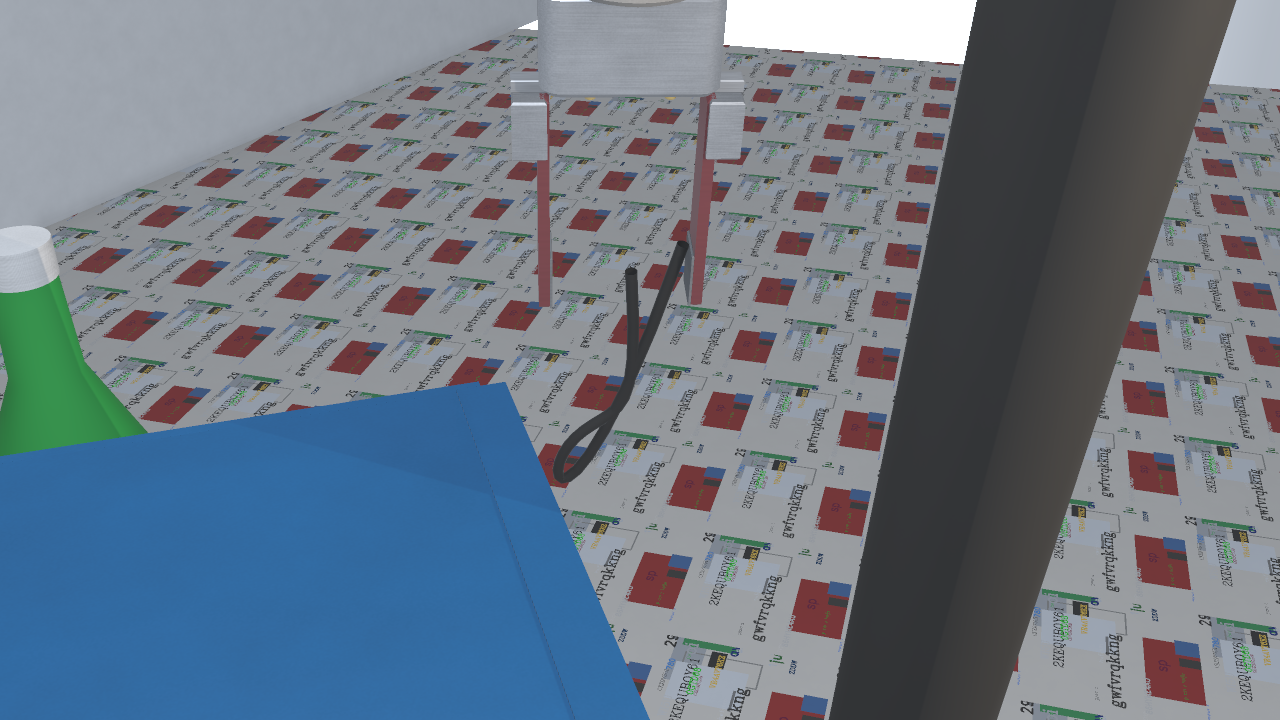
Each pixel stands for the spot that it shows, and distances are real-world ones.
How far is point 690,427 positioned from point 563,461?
197.4cm

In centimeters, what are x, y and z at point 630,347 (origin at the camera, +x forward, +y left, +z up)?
(66.6, 0.5, 0.6)

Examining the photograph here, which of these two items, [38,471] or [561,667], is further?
[38,471]

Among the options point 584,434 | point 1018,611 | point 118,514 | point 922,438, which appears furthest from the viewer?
point 584,434

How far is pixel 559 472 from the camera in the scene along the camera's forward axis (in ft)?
2.360

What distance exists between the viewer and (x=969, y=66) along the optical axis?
25.3 centimetres

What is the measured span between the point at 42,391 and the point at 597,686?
375 millimetres

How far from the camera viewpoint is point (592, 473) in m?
2.543

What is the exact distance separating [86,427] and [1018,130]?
0.468 m

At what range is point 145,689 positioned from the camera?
301mm

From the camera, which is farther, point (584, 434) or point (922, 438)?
point (584, 434)

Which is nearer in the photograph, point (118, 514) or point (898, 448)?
point (898, 448)

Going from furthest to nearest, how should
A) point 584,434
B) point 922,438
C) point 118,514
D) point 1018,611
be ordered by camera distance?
point 584,434 → point 118,514 → point 1018,611 → point 922,438

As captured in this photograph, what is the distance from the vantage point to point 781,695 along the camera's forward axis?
2.034 metres

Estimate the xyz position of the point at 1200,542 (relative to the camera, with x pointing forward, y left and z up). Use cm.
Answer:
(235.9, -100.0, -32.6)

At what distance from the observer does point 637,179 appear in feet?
12.472

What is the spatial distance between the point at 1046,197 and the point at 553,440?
241.3 cm

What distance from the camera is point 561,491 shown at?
2492 millimetres

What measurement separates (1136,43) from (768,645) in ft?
6.477

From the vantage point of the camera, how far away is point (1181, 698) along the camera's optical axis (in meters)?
2.028

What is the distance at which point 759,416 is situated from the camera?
271.7 cm

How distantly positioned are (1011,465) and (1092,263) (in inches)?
2.11

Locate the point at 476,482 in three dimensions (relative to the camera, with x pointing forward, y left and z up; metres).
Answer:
(0.371, 0.046, -0.034)
